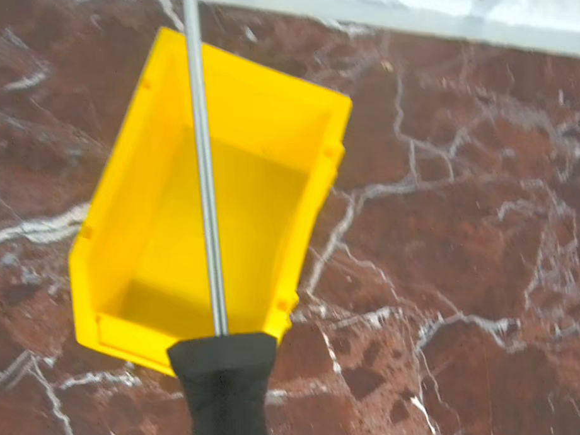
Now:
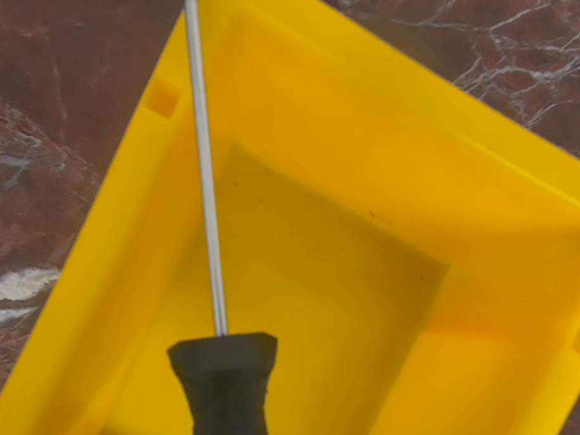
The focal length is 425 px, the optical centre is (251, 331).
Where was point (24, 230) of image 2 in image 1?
[81, 184]
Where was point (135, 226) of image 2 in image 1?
[140, 131]
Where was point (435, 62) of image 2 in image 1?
[287, 75]
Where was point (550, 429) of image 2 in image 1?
[319, 188]
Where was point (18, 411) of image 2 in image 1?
[101, 203]
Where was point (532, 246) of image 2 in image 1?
[318, 132]
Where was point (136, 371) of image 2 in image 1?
[146, 246]
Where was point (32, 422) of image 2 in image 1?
[106, 207]
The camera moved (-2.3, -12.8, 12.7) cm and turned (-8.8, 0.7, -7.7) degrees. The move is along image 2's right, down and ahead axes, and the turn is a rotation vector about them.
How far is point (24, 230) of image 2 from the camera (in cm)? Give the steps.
In image 1: (81, 184)
Lens distortion: small, but non-square pixels can throw off triangulation
Estimated depth ≈ 16.7 cm
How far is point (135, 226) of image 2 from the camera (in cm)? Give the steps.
In image 1: (140, 131)
Lens distortion: small, but non-square pixels can throw off triangulation
Estimated depth ≈ 9.6 cm
